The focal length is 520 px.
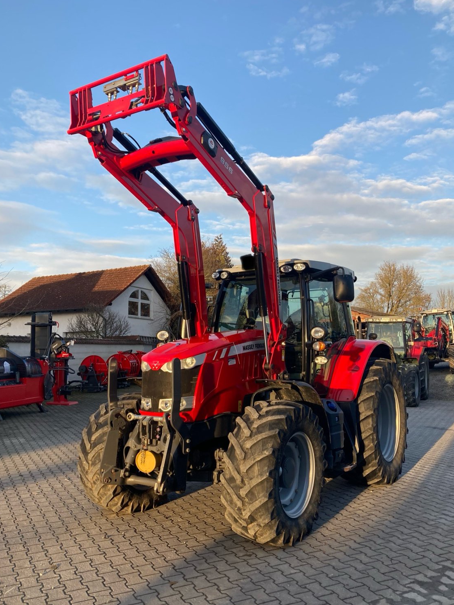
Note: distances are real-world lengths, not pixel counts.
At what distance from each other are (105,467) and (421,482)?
392cm

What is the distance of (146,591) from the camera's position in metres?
3.44

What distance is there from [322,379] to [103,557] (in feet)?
9.41

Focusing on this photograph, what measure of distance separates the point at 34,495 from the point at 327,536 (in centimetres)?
339

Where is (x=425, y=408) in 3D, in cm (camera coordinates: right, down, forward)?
(511, 273, 1327)

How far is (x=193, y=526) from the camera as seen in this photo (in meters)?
4.71

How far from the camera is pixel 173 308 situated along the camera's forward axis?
95.0ft

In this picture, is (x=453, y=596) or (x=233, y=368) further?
(x=233, y=368)

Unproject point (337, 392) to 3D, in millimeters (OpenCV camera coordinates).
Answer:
(1199, 982, 5602)

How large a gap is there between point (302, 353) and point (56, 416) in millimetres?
8394

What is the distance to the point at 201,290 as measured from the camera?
18.2 ft

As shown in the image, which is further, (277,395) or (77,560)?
(277,395)

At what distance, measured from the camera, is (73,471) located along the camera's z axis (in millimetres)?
6933

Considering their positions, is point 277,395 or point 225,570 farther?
point 277,395

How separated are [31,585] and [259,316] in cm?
310

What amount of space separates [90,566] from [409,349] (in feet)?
42.6

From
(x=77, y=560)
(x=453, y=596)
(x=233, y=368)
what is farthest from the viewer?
(x=233, y=368)

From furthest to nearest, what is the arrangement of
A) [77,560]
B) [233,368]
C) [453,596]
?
1. [233,368]
2. [77,560]
3. [453,596]

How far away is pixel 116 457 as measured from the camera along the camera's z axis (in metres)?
4.41

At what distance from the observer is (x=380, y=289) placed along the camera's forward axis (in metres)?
44.1

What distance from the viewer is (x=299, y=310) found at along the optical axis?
5841mm

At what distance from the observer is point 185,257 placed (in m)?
5.39

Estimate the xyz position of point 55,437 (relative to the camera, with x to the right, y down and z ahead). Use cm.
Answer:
(-320, 252, 962)
